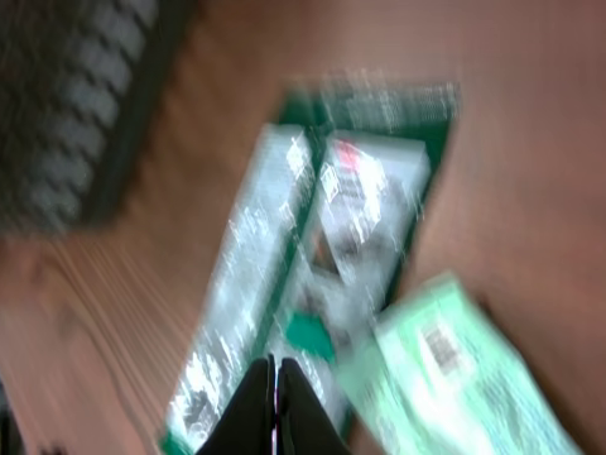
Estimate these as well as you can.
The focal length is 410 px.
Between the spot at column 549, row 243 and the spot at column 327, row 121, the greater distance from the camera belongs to the spot at column 327, row 121.
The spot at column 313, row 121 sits 0.30 meters from the camera.
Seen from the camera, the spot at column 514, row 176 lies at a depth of 0.21 meters.
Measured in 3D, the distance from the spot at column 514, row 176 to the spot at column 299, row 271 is 0.13 meters.
